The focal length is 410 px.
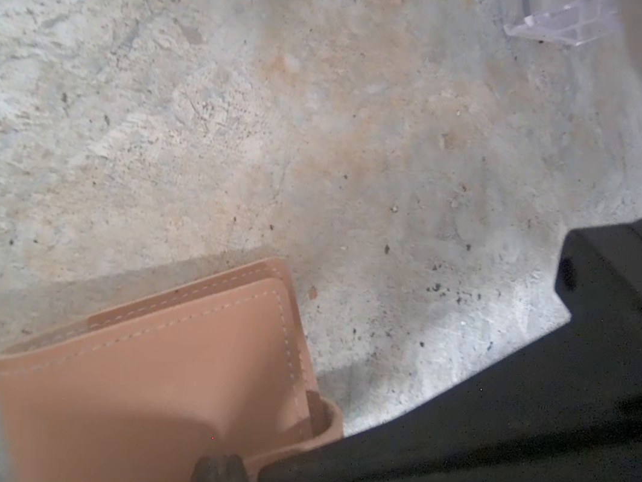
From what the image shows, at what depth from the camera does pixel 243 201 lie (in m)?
0.116

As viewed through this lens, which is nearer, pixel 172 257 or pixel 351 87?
pixel 172 257

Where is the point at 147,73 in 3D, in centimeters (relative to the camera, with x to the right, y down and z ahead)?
(-4.6, -4.1, 9.9)

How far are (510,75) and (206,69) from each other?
0.485ft

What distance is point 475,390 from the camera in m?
0.091

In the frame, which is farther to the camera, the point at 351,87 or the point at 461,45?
the point at 461,45

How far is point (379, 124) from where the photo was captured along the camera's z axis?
15.2 cm

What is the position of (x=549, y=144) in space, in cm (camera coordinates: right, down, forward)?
(10.1, -4.2, 22.1)

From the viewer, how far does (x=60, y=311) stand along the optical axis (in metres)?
0.083

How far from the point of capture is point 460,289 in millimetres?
175

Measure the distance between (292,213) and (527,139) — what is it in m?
0.133

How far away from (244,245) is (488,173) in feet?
0.392

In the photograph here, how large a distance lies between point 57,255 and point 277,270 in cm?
5.9

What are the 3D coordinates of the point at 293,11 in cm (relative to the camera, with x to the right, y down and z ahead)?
(-1.0, -6.8, 13.0)

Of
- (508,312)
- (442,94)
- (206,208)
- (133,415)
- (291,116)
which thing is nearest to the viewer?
(133,415)

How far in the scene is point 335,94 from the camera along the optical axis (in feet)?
0.460

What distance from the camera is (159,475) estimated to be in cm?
8.5

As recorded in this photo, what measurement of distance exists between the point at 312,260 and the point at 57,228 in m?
0.075

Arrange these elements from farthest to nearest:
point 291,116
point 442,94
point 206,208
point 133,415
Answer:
point 442,94 > point 291,116 > point 206,208 > point 133,415

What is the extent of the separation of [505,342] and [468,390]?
0.111 m

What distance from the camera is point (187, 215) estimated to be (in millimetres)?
105

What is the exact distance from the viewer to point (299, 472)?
8.3cm

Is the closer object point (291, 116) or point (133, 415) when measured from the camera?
point (133, 415)
